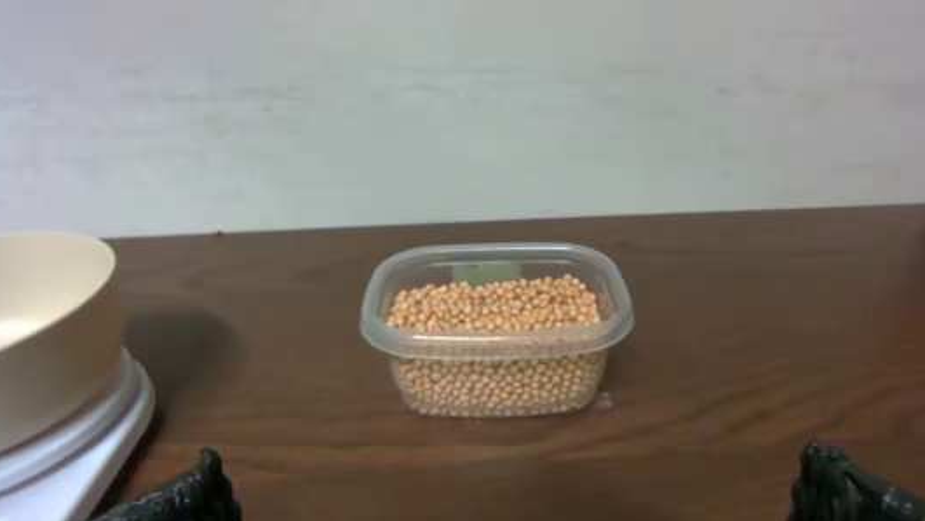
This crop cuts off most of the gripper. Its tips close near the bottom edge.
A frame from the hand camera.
[request] Which of the scale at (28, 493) and the bowl at (35, 305) has the smaller distance to the fingertips?
[reply] the scale
